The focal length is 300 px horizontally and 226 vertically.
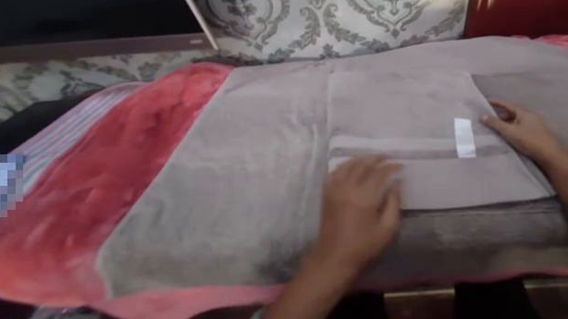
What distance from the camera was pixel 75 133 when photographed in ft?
2.383

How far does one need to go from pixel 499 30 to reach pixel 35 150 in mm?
1079

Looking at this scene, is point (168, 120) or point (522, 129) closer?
point (522, 129)

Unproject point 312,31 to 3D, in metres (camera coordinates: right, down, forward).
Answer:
(0.061, -0.404, 0.662)

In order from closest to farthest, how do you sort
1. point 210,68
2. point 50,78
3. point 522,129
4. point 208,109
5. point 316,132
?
point 522,129 < point 316,132 < point 208,109 < point 210,68 < point 50,78

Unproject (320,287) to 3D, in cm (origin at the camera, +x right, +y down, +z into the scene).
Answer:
(3.7, 14.2, 30.5)

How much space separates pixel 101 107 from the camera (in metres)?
0.797

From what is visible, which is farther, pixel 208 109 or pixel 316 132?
pixel 208 109

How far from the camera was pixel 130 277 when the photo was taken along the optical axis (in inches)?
19.20

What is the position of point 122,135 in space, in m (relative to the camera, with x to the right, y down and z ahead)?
(-0.298, -0.068, 0.653)

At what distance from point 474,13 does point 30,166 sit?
100.3cm

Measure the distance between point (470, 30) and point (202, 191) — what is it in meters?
0.722

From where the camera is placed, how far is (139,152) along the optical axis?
606mm

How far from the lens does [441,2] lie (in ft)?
1.760

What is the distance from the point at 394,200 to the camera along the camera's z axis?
1.008 ft

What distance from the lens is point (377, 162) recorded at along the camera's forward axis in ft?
1.115

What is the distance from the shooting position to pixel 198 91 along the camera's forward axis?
702mm

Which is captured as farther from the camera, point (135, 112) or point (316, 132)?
point (135, 112)

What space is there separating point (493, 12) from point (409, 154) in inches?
21.02

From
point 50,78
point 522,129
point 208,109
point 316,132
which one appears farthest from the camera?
point 50,78

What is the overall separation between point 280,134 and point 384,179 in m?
0.267

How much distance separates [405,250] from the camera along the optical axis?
375 millimetres

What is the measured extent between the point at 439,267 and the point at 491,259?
68 mm
